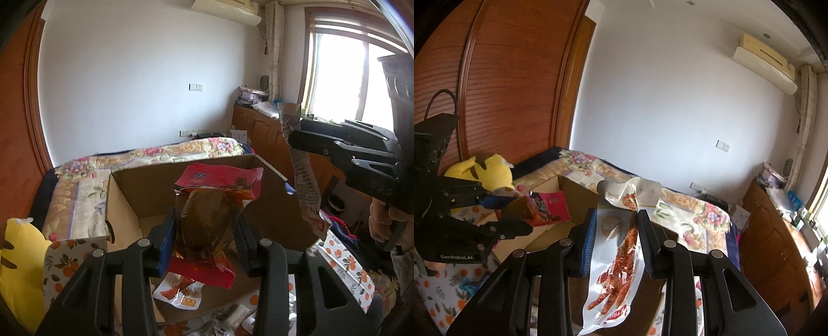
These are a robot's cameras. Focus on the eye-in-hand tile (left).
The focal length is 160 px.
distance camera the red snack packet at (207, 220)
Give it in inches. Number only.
3.9

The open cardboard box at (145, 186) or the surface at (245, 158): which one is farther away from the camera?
surface at (245, 158)

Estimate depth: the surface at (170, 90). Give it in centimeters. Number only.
162.1

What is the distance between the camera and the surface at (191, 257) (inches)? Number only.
3.7

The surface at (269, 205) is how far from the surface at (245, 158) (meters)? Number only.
0.116

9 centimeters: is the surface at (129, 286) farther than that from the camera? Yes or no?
no

